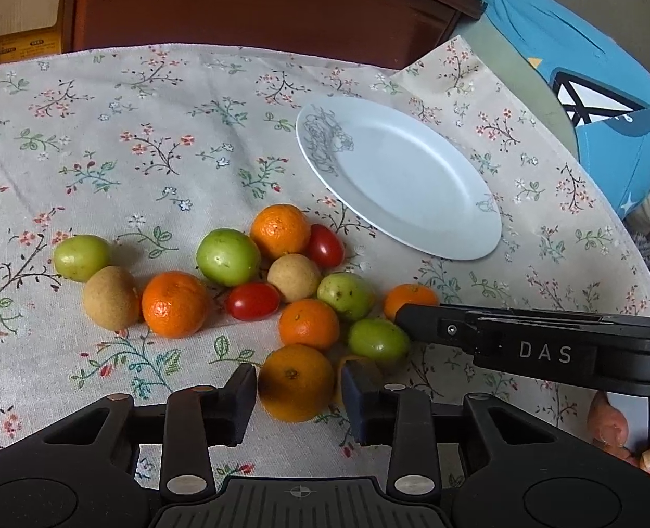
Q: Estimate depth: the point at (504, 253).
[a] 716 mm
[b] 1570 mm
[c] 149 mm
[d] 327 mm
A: d
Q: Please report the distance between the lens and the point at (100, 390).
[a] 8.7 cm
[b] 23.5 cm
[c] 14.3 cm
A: c
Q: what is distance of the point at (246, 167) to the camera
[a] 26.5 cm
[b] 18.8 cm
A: a
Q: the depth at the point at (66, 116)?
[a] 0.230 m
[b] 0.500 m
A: a
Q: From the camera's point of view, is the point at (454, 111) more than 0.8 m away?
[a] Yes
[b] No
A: b
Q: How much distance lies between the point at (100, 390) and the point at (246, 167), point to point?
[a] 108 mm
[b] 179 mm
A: b
